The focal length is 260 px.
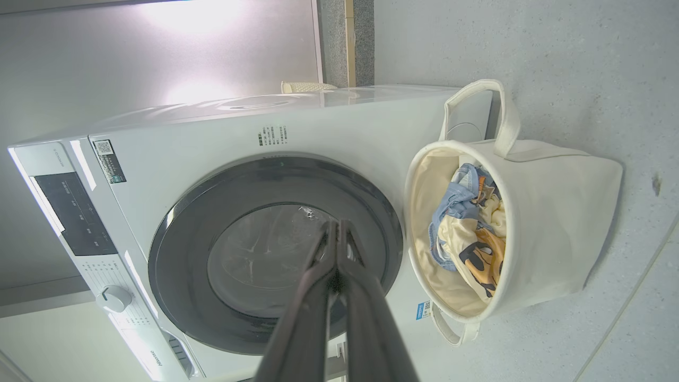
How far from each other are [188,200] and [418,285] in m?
0.54

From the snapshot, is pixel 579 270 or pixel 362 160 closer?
pixel 579 270

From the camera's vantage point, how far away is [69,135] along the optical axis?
38.2 cm

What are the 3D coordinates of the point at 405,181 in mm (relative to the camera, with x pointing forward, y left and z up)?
(510, -131, 18)

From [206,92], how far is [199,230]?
1114 millimetres

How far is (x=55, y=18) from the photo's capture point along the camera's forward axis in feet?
3.28

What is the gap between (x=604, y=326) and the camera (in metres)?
0.40

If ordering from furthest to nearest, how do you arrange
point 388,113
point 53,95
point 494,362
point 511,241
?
1. point 53,95
2. point 494,362
3. point 388,113
4. point 511,241

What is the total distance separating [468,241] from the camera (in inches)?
14.62

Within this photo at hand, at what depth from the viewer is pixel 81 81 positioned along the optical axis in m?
1.12

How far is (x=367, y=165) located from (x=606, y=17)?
41.1 centimetres

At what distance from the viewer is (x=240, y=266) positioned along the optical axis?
53.8 cm

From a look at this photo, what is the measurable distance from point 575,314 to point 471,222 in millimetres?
292

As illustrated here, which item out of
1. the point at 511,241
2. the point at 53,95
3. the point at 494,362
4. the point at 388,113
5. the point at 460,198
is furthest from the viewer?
the point at 53,95

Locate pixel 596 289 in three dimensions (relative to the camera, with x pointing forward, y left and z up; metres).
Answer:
(0.406, -0.418, -0.161)

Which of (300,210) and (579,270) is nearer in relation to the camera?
(579,270)

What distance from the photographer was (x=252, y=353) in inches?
22.97

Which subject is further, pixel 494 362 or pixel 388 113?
pixel 494 362

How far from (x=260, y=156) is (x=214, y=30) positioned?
1124 millimetres

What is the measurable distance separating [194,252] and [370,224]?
316 millimetres

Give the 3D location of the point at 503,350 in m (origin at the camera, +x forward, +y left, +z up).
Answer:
(0.634, -0.410, -0.396)

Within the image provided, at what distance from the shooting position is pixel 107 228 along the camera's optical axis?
438 mm

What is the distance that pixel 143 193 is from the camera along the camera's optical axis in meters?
0.43
